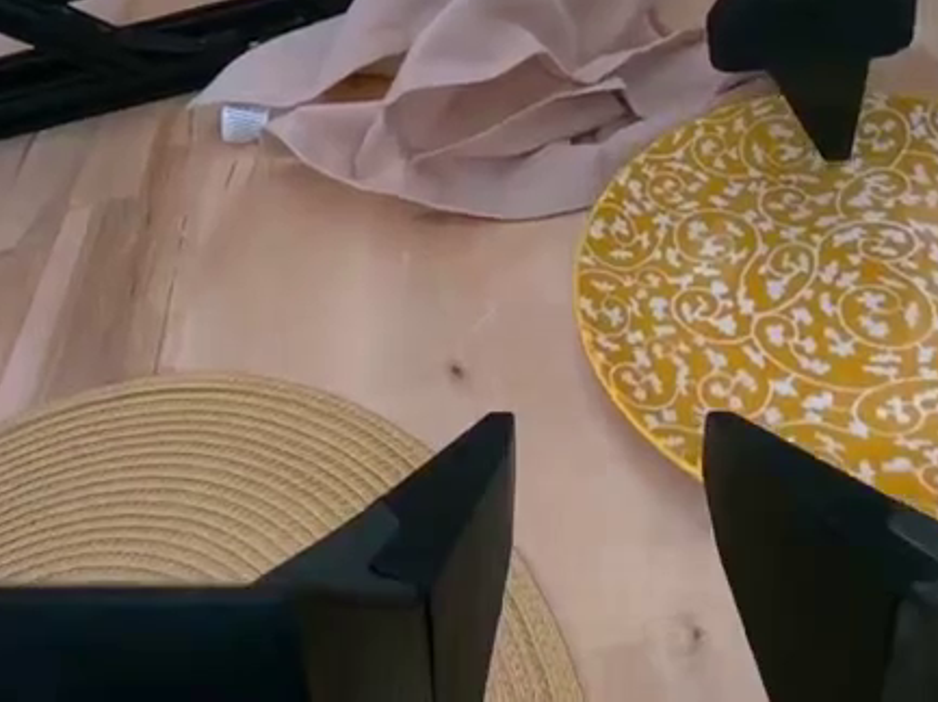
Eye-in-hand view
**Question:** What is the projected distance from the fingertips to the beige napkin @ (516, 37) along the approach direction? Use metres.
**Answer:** 0.257

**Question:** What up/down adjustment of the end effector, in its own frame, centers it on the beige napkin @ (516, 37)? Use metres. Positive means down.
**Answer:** -0.063

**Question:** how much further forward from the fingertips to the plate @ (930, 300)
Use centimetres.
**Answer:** 15.8

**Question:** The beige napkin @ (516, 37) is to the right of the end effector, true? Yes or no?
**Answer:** no

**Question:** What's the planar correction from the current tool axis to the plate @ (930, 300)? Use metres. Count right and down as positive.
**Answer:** (0.139, 0.032)

